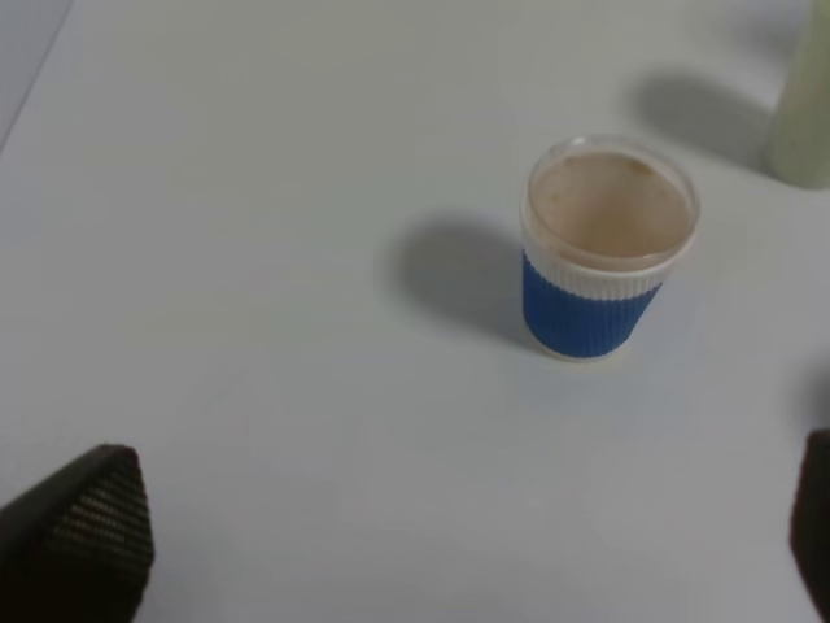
Determine whether the bottle is down or up from the blue-sleeved paper cup in the image.
Answer: up
Going by the photo, to move the bottle to where the blue-sleeved paper cup is, would you go right or left?
Answer: left
In the robot's view, is the blue-sleeved paper cup narrower than 5 centimetres? Reply YES or NO.
Answer: NO
